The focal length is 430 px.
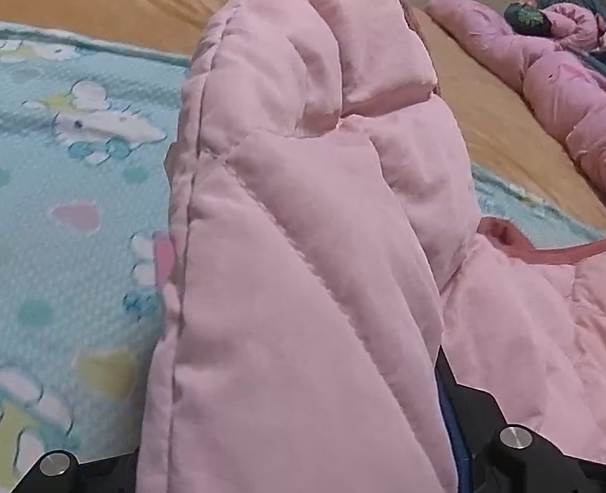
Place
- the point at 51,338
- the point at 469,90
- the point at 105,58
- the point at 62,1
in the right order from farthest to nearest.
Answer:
the point at 469,90 → the point at 62,1 → the point at 105,58 → the point at 51,338

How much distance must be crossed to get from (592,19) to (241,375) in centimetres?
171.6

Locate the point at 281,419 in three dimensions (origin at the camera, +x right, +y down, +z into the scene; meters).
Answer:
(-0.004, 0.027, 0.065)

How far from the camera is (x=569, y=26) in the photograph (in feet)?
3.902

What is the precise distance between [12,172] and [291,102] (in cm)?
25.5

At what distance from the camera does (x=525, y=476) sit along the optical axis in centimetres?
6.1

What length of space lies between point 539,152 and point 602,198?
24.3cm

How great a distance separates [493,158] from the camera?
2.138ft

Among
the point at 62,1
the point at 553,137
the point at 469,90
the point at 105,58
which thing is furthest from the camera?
the point at 553,137

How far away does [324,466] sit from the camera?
0.062 meters

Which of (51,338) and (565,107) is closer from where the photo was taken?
(51,338)

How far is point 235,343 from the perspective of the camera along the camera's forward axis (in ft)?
0.233

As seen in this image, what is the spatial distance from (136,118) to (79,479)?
1.098ft

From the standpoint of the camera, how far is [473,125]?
0.745 m

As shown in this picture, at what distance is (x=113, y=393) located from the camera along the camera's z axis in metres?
0.199

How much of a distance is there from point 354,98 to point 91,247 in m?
0.202

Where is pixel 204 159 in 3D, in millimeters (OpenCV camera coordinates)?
(-21, -18, 90)

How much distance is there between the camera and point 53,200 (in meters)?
0.257

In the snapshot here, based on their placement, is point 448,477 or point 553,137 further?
point 553,137

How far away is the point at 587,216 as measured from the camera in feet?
2.418

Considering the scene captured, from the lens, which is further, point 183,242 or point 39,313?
point 39,313

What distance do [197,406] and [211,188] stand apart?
0.143 ft

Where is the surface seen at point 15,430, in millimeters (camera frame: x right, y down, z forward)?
(-142, 87, 160)
